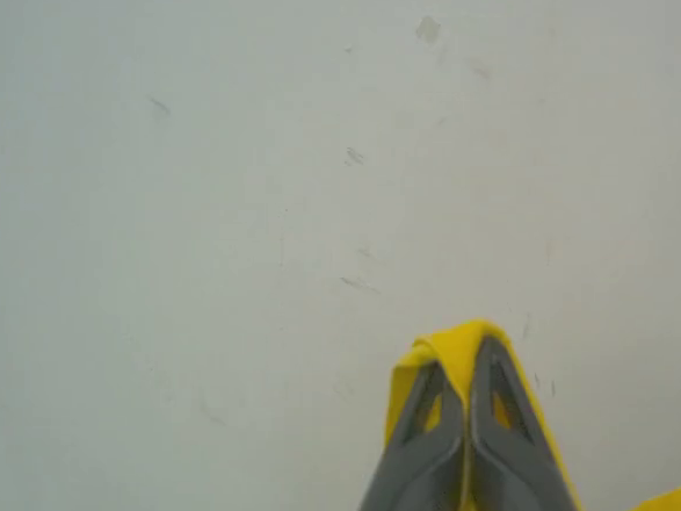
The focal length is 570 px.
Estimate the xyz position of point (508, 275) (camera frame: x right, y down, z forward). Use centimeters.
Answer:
(13.7, 1.7, 46.2)

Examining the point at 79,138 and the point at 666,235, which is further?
the point at 666,235

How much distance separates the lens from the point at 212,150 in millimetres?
419

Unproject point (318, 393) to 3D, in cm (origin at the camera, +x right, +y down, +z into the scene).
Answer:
(-1.6, 10.9, 47.2)

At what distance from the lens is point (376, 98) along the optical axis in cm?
42.0

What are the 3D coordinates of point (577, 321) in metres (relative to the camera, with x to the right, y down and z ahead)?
(0.207, 0.058, 0.480)

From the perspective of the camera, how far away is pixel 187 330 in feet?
1.471

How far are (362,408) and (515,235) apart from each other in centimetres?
19.0

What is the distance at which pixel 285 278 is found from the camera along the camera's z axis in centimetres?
44.5

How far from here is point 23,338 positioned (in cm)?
44.0

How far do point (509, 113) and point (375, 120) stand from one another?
10.4 centimetres

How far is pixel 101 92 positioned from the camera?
0.403m

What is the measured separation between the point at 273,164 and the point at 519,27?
20.6 cm

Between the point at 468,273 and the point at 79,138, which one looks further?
the point at 468,273

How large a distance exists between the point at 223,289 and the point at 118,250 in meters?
0.070

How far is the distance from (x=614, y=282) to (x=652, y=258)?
0.043 m

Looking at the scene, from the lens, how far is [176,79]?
0.405 metres

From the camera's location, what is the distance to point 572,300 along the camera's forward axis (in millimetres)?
474

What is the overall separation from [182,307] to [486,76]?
0.276 meters

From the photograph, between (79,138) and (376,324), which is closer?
(79,138)

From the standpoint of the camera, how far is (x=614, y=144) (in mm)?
442
